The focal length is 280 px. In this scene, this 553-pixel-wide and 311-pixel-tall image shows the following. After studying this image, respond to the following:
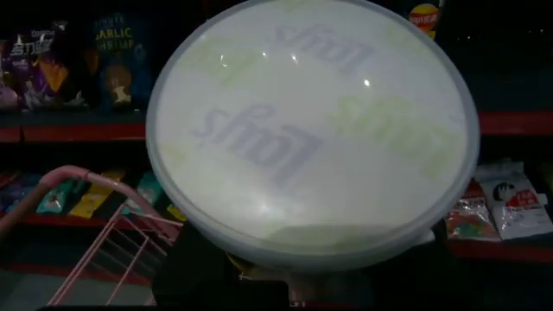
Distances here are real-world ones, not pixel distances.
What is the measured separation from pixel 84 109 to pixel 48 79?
0.118 meters

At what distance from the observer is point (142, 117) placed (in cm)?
69.1

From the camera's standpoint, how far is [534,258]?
0.718 meters

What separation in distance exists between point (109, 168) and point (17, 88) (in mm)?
460

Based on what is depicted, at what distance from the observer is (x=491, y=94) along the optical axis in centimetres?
51.9

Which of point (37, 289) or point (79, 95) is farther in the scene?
point (37, 289)

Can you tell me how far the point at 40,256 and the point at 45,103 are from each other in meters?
1.070

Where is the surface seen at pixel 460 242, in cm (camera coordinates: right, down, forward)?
(48.7, 21.1, 74.7)

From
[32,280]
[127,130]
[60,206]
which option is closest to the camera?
[127,130]

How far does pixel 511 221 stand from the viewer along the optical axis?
74.4 centimetres

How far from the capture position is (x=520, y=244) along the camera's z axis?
0.721 metres

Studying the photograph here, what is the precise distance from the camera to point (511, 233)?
73.3 centimetres

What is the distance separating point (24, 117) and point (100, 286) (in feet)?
2.892

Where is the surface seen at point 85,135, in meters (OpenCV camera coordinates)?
(-0.497, -0.072, 0.711)

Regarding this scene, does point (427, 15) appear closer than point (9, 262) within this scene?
Yes

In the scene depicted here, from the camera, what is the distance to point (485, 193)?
79.2 centimetres

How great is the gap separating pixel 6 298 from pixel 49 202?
2.373ft

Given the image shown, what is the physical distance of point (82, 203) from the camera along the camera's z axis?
1.060 m

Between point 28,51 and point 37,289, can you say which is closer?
point 28,51

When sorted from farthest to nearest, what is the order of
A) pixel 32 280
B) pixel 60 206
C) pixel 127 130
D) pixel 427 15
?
pixel 32 280 > pixel 60 206 > pixel 127 130 > pixel 427 15

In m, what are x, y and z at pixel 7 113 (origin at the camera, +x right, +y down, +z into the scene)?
(-0.812, -0.150, 0.827)

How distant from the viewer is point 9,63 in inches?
31.14

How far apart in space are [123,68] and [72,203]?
2.260 feet
